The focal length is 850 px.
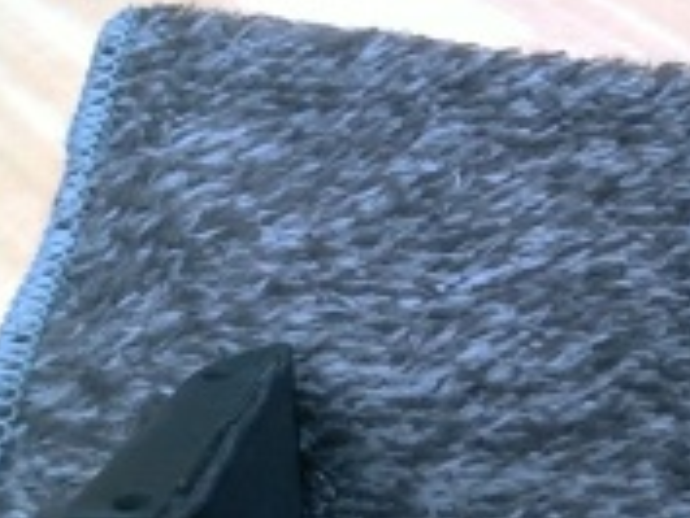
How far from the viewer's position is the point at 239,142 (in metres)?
0.128

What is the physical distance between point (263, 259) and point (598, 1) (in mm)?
77

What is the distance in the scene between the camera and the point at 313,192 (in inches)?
4.71

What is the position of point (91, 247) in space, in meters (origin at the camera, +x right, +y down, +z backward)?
(-0.033, -0.001, -0.122)

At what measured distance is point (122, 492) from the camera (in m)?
0.068

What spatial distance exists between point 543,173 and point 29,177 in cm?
7.5

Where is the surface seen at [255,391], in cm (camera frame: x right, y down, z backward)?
(-0.9, 1.3, -8.6)

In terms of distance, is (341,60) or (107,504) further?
(341,60)

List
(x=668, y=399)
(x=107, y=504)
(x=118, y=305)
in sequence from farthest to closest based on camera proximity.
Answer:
(x=118, y=305), (x=668, y=399), (x=107, y=504)

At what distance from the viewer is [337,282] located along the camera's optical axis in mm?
110

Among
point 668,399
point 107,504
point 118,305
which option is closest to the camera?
point 107,504

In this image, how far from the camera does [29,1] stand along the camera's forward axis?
0.166 metres

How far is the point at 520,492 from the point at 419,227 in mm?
37

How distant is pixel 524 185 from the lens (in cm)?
11.3

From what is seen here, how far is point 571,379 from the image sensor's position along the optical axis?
3.78 inches

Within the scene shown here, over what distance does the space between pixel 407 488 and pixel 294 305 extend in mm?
28

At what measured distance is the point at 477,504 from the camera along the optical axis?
9.3 centimetres

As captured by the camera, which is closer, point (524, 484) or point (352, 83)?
point (524, 484)

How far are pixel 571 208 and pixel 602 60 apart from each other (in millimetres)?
29

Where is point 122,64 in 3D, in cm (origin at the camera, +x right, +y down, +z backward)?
(-3.3, -3.0, -14.3)

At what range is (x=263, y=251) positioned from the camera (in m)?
0.116

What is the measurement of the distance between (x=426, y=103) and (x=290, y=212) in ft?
0.086
